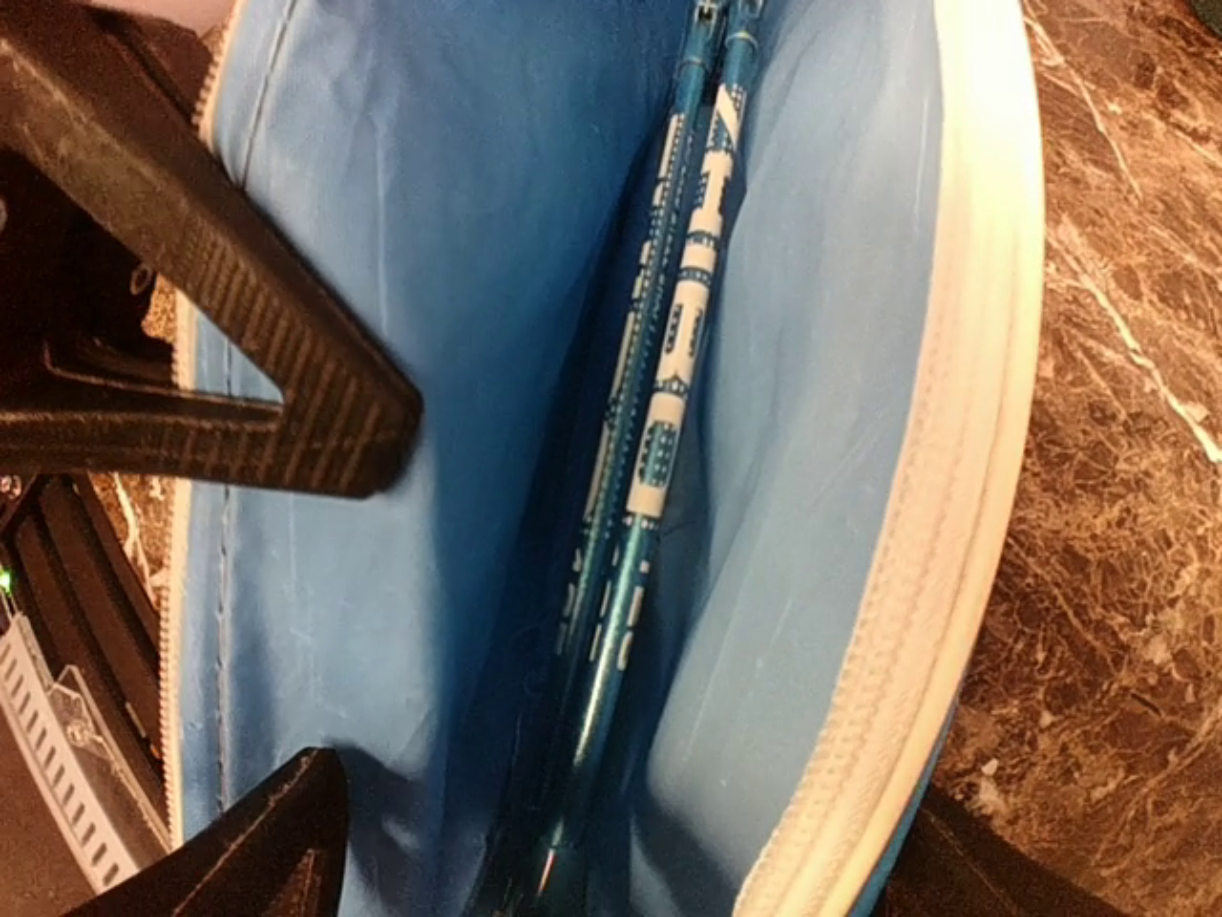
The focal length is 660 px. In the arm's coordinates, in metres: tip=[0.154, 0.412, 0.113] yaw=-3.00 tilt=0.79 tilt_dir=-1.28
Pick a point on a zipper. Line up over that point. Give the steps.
Zipper: pixel (205, 106)
Going straight down, the gripper lands at: (611, 775)
Error right in the picture: about -0.038 m
Error up in the picture: about 0.079 m
Picture right, in the arm's axes = (cos(yaw), sin(yaw)) = (cos(-3.00), sin(-3.00)) = (-0.990, -0.141)
Picture up, in the arm's axes = (-sin(yaw), cos(yaw)) = (0.141, -0.990)
Move = error right * picture right + error up * picture up = -0.038 * (-0.990, -0.141) + 0.079 * (0.141, -0.990) = (0.049, -0.073) m
Target = tip + move = (0.154, 0.412) + (0.049, -0.073) = (0.203, 0.339) m
Distance to move = sqrt(0.049^2 + (-0.073)^2) = 0.088 m
Lined up to begin with (within 0.02 m)? 0.088 >= 0.02, so no
